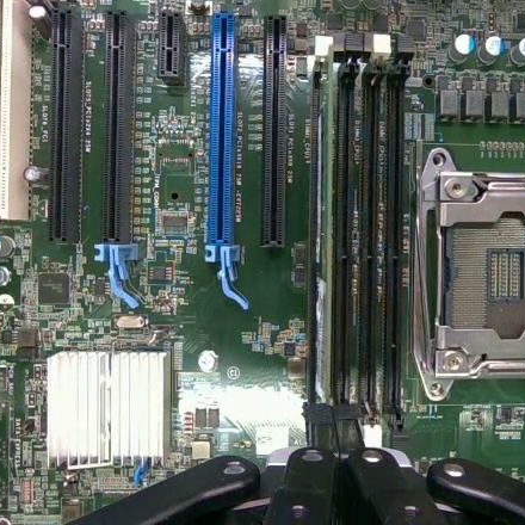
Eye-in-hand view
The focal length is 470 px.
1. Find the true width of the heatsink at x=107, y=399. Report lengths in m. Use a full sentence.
A grasp on the heatsink at x=107, y=399 requires a jaw opening of about 0.045 m.
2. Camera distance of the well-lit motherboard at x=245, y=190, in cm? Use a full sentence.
Looking through the camera, the well-lit motherboard at x=245, y=190 is about 19.2 cm away.
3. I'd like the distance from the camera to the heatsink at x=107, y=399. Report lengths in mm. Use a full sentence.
The z-distance from the camera to the heatsink at x=107, y=399 is 181 mm.
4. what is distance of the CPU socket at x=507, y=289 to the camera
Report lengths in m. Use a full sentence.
The CPU socket at x=507, y=289 is at a depth of 0.195 m.
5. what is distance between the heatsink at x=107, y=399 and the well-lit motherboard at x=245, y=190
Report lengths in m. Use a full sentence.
The distance from the heatsink at x=107, y=399 to the well-lit motherboard at x=245, y=190 is 0.098 m.
